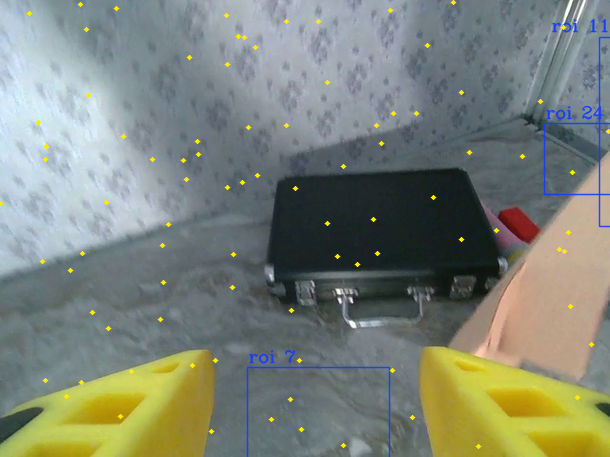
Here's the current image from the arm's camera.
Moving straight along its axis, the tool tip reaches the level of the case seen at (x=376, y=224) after 389 millimeters.
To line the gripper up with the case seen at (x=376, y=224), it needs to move 84 millimeters right.
